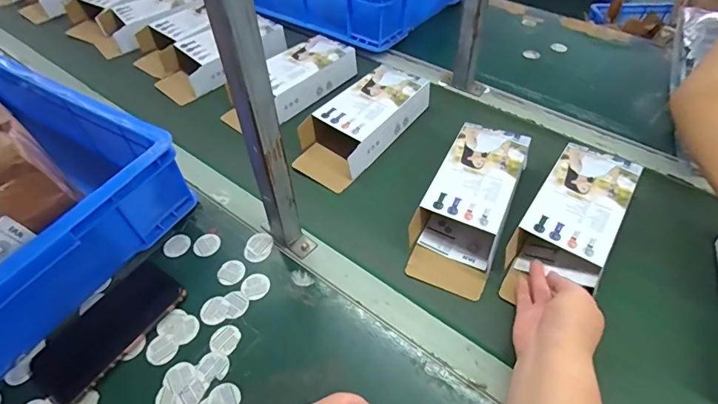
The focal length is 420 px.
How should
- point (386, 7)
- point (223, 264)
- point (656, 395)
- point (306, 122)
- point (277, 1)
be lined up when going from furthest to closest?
point (277, 1) > point (386, 7) > point (306, 122) > point (223, 264) > point (656, 395)

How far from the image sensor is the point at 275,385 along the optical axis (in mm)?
442

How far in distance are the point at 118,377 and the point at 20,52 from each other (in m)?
0.808

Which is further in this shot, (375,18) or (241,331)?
(375,18)

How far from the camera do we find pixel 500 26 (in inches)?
37.01

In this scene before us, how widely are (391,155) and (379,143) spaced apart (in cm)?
3.1

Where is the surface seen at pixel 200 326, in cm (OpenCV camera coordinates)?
(-18.1, 14.2, 48.3)

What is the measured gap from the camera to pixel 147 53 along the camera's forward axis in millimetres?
845

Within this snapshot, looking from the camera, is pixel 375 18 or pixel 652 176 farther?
pixel 375 18

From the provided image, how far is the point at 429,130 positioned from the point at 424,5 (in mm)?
358

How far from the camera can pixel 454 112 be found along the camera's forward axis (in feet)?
2.353

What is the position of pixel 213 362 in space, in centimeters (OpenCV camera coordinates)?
(-15.7, 17.3, 45.7)

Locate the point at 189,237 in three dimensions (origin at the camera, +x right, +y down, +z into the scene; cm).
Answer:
(-22.3, 4.6, 56.0)

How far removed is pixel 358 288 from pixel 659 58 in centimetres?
77.8

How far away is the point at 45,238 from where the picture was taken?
0.419 m

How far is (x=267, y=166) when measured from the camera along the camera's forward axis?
1.463 feet

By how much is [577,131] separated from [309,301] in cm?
49.5

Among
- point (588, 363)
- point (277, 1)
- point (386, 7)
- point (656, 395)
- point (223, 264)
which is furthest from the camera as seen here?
point (277, 1)

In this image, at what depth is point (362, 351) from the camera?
1.481 ft

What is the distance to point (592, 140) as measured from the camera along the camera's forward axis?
0.660 m

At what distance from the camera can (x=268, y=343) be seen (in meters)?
0.469

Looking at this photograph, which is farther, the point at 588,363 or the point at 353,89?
the point at 353,89

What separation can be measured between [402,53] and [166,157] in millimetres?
526
